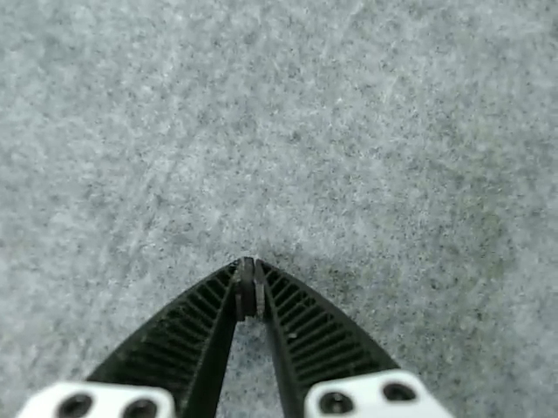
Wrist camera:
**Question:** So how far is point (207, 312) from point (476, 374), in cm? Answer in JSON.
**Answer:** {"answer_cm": 9.7}

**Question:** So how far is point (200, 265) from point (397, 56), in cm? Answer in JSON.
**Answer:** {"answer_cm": 10.3}

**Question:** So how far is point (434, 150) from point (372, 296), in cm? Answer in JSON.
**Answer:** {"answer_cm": 5.7}

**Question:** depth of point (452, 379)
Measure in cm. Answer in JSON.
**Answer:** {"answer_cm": 13.5}

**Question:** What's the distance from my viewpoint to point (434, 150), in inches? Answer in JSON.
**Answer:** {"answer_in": 5.6}

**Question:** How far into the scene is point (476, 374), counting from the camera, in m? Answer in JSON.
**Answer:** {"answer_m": 0.136}

